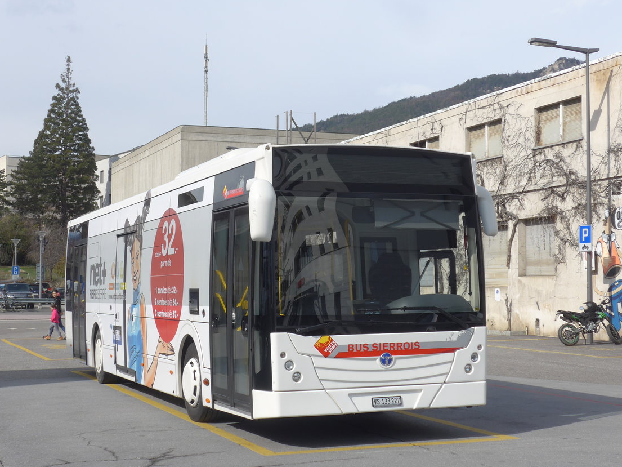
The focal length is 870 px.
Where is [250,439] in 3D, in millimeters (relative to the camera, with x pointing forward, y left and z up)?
(8962, 622, -2127)

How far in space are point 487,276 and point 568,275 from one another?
170 inches

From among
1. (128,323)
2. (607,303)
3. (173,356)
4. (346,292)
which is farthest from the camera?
(607,303)

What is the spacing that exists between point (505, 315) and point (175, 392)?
2056 cm

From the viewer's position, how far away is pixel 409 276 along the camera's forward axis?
334 inches

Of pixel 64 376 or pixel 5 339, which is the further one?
pixel 5 339

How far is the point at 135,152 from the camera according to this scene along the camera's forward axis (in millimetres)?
68985

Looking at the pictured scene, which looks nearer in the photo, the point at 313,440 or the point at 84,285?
the point at 313,440

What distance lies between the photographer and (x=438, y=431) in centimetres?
930

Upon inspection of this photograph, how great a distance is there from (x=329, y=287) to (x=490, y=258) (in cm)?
2301

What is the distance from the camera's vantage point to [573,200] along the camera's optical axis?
86.6 feet

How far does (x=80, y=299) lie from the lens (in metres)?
16.5

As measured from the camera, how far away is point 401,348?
8.43 m

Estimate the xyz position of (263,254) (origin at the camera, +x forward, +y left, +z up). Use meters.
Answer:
(8.21, 0.45, -0.20)

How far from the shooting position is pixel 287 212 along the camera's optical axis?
832 cm

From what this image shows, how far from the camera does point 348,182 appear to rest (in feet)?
28.2

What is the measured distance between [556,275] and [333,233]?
20.2m

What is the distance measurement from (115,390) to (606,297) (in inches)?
628

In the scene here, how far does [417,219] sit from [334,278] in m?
1.12

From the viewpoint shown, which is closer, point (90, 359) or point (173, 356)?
point (173, 356)

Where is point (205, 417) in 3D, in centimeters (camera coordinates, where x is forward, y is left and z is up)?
(997, 121, -211)

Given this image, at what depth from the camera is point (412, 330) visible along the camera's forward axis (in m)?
8.48

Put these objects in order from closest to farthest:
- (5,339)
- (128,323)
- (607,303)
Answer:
(128,323), (607,303), (5,339)
